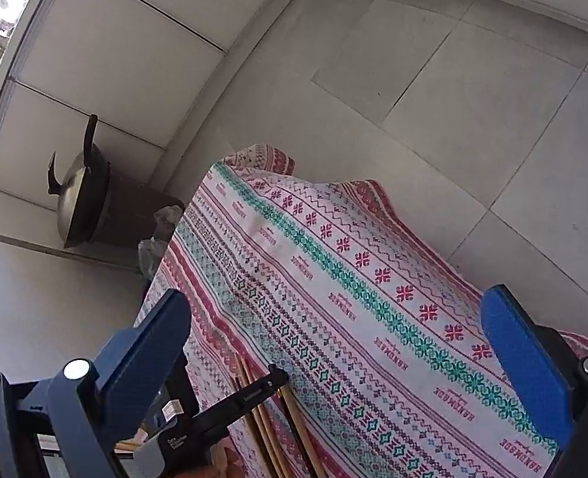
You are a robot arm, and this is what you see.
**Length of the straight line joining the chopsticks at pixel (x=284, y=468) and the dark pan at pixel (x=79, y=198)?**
85.6 cm

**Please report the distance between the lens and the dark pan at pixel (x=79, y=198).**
86.9 cm

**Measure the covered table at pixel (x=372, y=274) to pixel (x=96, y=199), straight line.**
88.2 cm

